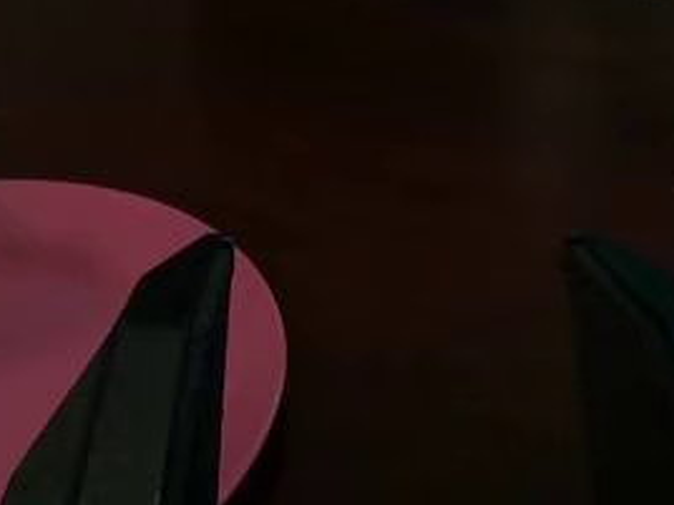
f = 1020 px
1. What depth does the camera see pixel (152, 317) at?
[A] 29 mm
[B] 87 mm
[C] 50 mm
[B]
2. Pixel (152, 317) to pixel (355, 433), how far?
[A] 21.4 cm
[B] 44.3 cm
[A]
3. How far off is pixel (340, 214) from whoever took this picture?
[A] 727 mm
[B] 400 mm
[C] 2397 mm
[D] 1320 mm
[B]
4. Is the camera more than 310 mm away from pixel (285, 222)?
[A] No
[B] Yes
[B]
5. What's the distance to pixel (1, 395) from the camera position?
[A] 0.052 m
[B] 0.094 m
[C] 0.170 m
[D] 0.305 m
[D]
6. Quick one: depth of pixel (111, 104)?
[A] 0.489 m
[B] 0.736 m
[A]
